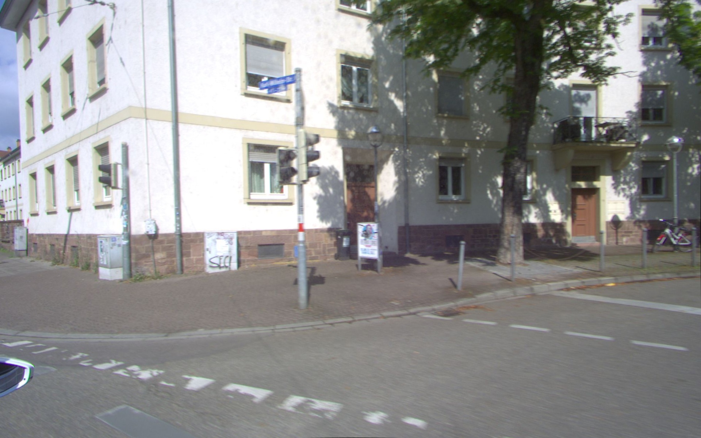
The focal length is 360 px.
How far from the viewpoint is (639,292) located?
7.15 meters

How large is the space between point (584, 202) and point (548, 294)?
986cm

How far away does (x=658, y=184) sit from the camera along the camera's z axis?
50.5 ft

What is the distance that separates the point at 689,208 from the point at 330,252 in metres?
15.4

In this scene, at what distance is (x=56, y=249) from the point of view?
12.5 meters

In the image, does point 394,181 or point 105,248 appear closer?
point 105,248

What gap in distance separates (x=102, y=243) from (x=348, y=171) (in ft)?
24.6

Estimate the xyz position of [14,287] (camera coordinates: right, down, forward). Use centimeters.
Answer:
(-803, 141, 857)

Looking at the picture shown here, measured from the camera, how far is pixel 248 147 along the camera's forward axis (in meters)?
10.3

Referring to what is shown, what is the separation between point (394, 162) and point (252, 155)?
15.9ft

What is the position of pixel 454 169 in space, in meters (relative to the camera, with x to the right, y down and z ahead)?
(4.10, -2.14, 14.16)

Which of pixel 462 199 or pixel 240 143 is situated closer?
pixel 240 143

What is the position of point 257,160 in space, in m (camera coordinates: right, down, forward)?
(-2.83, -1.90, 10.84)

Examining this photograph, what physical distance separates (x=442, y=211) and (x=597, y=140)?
703 cm

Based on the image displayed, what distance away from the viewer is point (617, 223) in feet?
48.7

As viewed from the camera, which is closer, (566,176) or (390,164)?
(390,164)

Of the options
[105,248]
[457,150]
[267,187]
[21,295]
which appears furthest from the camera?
[457,150]

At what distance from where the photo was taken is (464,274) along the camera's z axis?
8717mm

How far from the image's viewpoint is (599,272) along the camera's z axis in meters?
8.89

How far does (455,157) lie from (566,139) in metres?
4.98

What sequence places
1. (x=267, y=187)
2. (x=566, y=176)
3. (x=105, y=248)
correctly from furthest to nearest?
(x=566, y=176), (x=267, y=187), (x=105, y=248)

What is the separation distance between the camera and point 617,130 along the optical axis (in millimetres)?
14054

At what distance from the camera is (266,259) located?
10.5 m
